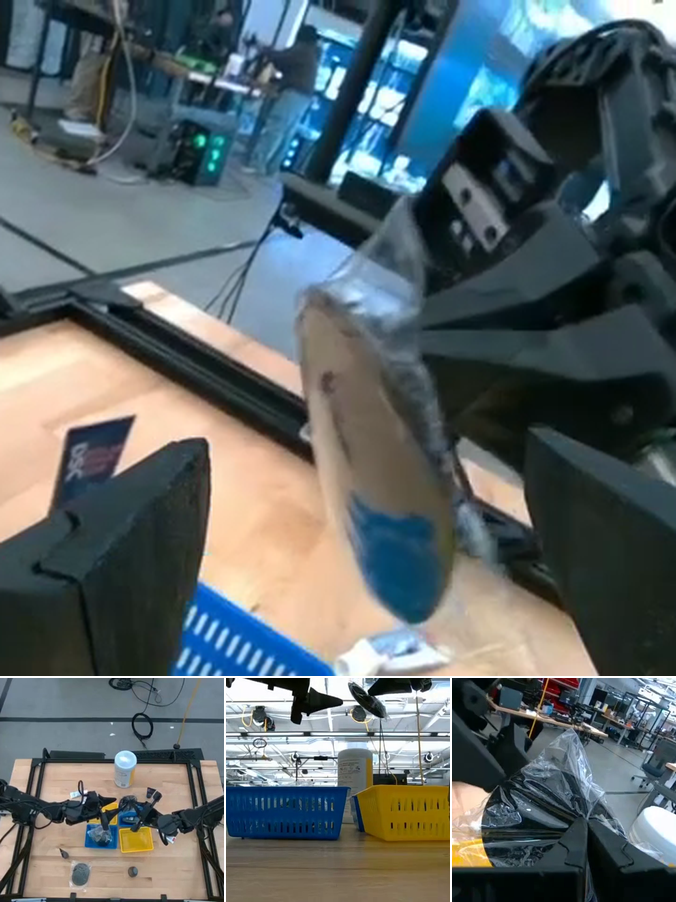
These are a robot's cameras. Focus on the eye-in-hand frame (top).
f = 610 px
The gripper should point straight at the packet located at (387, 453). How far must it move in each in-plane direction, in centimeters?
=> Right by 1 centimeter / down by 1 centimeter.
